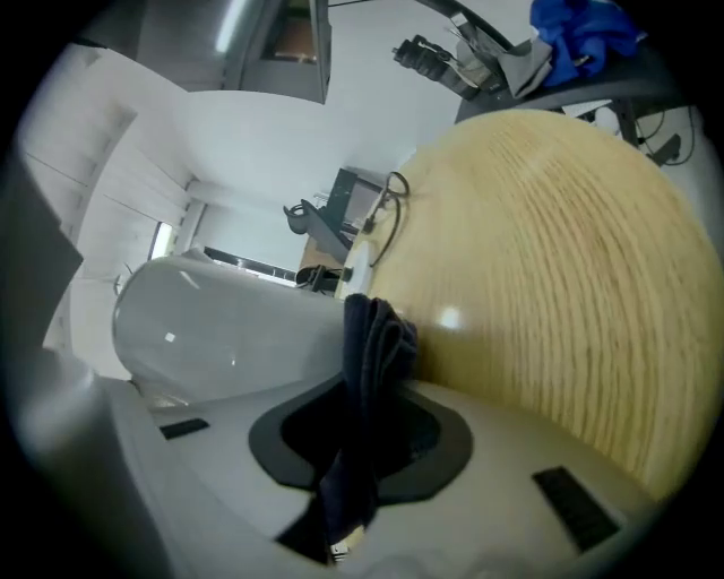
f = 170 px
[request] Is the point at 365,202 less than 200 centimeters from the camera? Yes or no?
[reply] Yes.
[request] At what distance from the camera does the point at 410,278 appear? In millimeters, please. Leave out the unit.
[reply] 155
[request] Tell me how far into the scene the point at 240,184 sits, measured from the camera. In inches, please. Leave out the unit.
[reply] 61.0
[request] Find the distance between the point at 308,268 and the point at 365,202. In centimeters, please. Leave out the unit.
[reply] 83.5
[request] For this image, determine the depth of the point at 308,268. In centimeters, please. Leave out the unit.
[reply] 107.1
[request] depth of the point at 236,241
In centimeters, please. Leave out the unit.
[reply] 205.1
